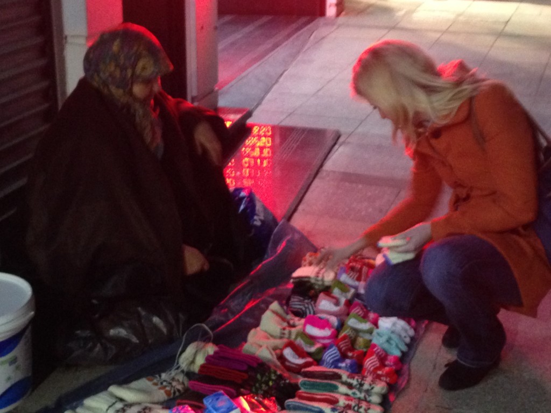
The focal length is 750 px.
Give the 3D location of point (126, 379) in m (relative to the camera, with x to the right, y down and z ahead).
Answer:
(-0.58, 0.67, 2.92)

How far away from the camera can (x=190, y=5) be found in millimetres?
5680

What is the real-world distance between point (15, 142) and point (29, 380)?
1.47 m

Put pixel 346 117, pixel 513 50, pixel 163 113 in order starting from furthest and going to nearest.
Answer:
1. pixel 513 50
2. pixel 346 117
3. pixel 163 113

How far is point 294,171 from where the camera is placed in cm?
505

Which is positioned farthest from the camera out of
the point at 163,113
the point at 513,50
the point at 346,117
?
the point at 513,50

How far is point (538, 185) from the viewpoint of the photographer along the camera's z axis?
2.55 meters

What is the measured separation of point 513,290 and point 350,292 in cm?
93

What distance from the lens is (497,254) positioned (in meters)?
2.65

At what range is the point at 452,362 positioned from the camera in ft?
9.61

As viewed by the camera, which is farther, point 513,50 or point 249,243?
point 513,50

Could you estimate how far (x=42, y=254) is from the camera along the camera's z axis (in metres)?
2.95

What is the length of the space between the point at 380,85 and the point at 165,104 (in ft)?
3.99

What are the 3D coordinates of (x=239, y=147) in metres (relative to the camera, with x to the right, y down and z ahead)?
(-0.26, -0.43, 5.49)

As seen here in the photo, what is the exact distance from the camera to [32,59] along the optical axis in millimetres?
3998

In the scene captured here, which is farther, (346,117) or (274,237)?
(346,117)

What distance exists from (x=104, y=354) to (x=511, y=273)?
1.59 meters

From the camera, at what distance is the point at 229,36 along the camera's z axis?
9.30 metres

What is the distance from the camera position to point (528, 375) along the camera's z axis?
2.96 m

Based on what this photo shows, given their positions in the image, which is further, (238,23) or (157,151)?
(238,23)

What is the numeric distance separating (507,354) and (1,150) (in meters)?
2.55

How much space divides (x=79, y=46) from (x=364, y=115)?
9.77ft

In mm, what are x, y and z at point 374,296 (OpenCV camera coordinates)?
(387, 349, 2930)
